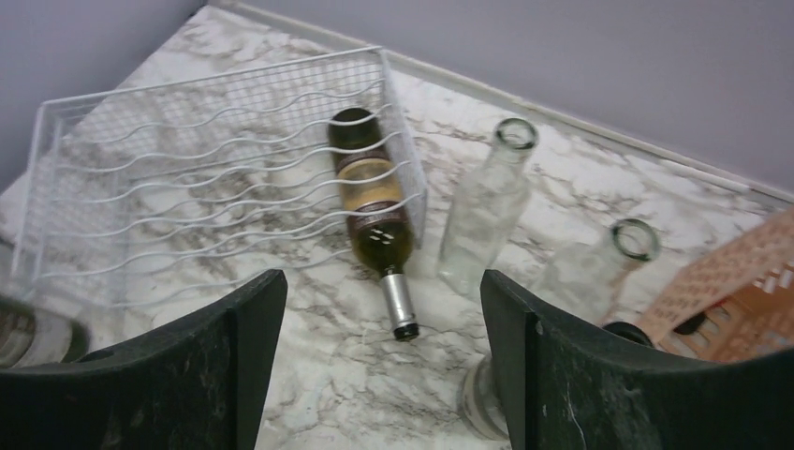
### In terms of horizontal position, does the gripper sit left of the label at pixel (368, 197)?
Nope.

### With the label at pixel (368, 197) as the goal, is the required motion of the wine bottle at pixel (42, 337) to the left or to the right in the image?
Right.

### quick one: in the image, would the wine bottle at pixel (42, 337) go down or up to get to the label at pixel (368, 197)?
Up.

